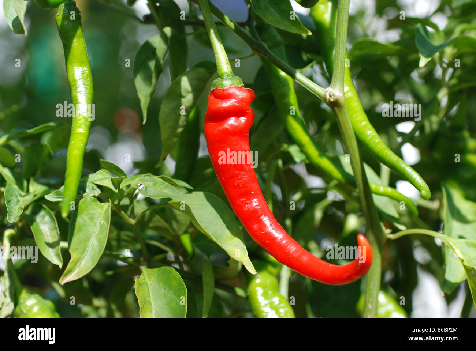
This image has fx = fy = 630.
Need to know how long the green leaf at 180,104 is before moving on.
4.9 centimetres
The green calyx at 226,82 — real length?
1.4 centimetres
Work out how long the green chili pepper at 298,125 is.
12.8 centimetres
Straight-line distance, the red chili pepper at 250,196 to the green leaf at 180,104?
6.4 centimetres
